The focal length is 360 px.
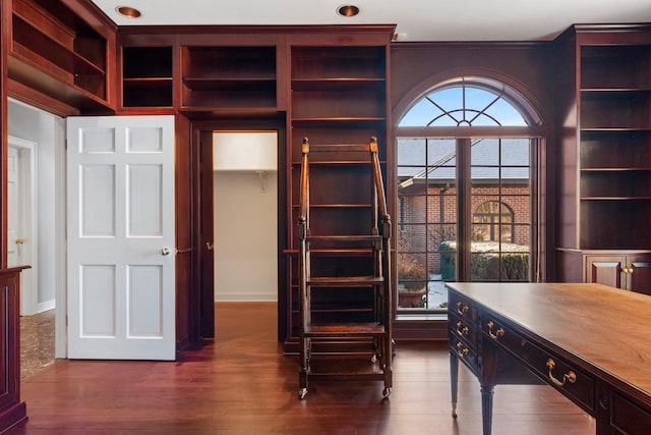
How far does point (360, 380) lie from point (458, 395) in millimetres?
660

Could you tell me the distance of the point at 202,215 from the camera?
11.9 ft

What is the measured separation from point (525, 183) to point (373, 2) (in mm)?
2271

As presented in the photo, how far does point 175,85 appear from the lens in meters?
3.12

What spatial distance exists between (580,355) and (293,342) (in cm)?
244

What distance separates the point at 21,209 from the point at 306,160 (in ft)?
13.1

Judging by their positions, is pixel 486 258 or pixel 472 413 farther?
pixel 486 258

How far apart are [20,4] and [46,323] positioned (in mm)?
3339

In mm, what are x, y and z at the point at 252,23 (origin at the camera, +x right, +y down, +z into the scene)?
(-616, -1636, 3053)

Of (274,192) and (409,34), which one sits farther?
(274,192)

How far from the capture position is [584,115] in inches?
137

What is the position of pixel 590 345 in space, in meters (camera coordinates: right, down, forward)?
(0.81, 0.39, 1.11)

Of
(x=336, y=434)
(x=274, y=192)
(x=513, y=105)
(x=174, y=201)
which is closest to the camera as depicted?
(x=336, y=434)

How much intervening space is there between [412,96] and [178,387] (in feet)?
10.4

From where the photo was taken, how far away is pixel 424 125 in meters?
3.55

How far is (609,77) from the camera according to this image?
3420 millimetres

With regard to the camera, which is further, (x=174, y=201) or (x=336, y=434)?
(x=174, y=201)

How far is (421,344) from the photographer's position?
11.0ft

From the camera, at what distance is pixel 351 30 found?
3.11 metres

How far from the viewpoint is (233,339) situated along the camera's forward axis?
3.54m

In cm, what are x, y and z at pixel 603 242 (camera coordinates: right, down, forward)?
(265, 24, 344)

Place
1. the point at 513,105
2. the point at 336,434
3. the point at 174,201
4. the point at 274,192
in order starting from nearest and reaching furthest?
the point at 336,434 < the point at 174,201 < the point at 513,105 < the point at 274,192

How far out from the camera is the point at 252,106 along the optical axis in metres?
3.39
